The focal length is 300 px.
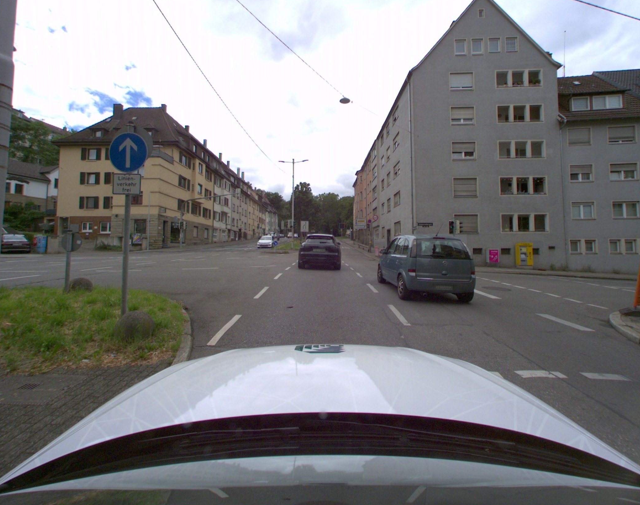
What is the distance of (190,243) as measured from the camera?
40609mm

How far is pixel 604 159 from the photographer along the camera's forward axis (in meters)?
21.4

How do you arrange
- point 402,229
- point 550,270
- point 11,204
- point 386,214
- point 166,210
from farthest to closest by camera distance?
point 11,204, point 166,210, point 386,214, point 402,229, point 550,270

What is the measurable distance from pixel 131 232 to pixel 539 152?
3699 cm

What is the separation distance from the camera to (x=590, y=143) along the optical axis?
70.7ft

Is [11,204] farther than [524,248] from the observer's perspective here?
Yes

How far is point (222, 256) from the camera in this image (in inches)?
845

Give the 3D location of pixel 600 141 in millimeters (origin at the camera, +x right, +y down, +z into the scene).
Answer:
(20160, -7911, 21402)

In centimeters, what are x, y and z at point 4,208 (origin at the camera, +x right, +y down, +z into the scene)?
(-4686, -651, 4313)

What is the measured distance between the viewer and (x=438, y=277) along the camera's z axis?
6.21 meters

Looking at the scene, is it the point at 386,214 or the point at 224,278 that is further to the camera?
the point at 386,214

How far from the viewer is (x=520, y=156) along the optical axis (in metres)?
23.2

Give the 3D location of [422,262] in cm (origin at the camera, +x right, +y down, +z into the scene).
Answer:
(223, 20, 661)

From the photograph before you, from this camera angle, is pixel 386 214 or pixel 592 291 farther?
pixel 386 214

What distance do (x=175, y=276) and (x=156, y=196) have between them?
2662 centimetres

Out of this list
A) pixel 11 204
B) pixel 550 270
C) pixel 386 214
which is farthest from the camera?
pixel 11 204

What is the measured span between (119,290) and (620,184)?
3013 cm

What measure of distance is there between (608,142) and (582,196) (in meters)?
4.18

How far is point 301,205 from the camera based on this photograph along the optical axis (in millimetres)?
47115

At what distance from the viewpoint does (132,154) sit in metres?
4.31

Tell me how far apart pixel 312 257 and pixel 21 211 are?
5116 centimetres

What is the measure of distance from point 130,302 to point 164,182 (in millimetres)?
32380

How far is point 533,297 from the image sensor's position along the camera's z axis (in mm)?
8106
